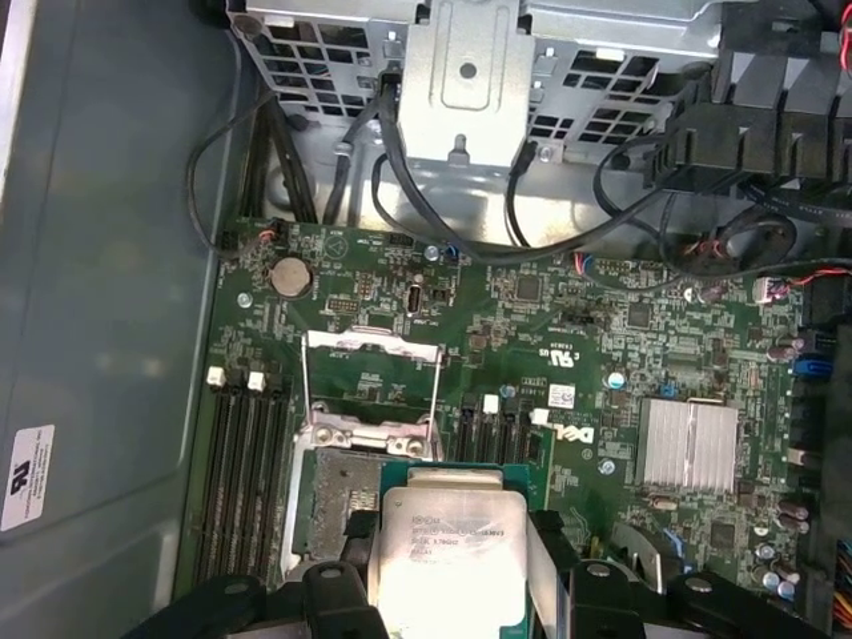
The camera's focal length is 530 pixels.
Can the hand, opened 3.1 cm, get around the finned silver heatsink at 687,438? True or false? False
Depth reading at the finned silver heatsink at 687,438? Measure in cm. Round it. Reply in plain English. Seen from the camera, the finned silver heatsink at 687,438 lies at a depth of 26 cm.
